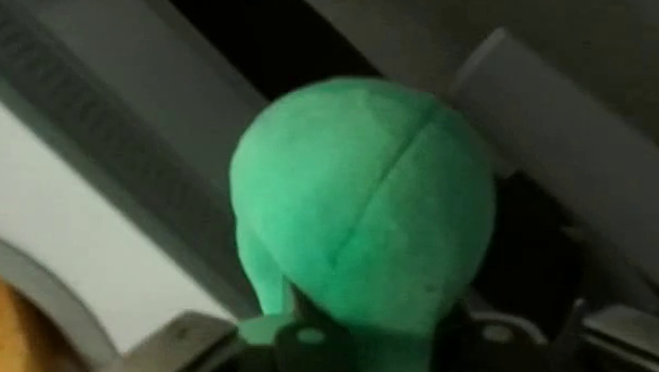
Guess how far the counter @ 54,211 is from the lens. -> 23.4 centimetres.
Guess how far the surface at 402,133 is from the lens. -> 14.5 centimetres.
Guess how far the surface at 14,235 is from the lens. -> 23.7 centimetres.
